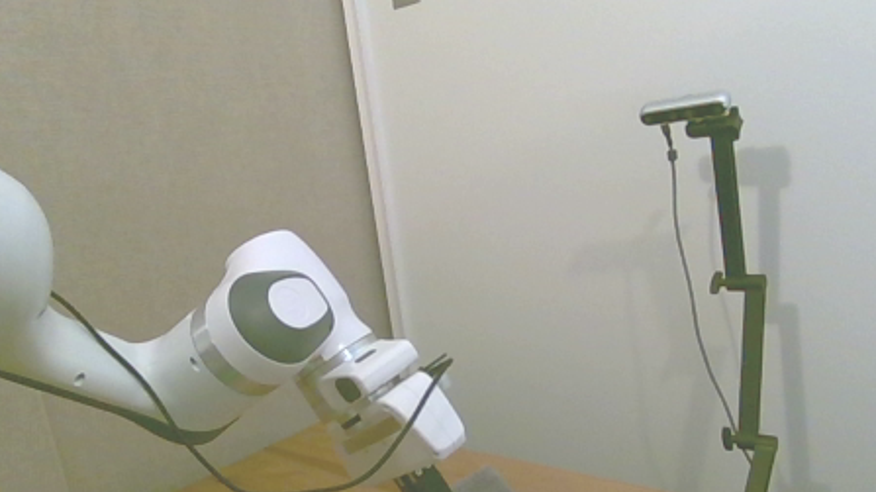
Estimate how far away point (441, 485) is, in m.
0.721
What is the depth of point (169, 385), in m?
0.638
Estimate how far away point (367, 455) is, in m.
0.750
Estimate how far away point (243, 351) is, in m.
0.603
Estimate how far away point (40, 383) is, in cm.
57.6
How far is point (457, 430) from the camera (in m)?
0.652
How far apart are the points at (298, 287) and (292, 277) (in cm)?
1.0
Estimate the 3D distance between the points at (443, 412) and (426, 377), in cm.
3.4
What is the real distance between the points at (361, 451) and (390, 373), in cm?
13.3
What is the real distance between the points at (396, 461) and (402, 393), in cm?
8.9
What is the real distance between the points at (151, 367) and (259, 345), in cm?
11.1
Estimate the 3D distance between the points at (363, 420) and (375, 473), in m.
0.079
